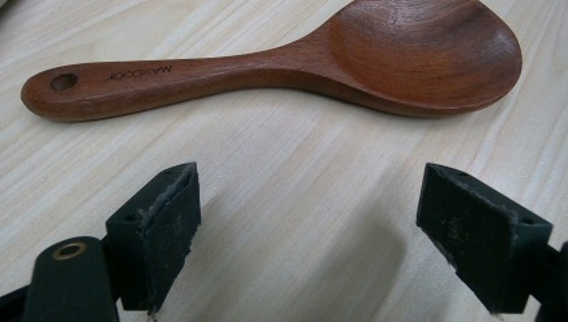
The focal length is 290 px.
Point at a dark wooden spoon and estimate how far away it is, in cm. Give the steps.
Pixel: (281, 63)
Opposite edges: (100, 62), (521, 57)
Apparent size = √((521 − 100)² + (62 − 57)²) = 421 px
Physical size ≈ 18.6 cm
Distance from the camera = focal length × physical size ÷ apparent size = 290 × 18.6 ÷ 421 = 12.8 cm
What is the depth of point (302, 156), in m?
0.121
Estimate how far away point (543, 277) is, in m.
0.061
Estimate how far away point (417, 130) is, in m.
0.129
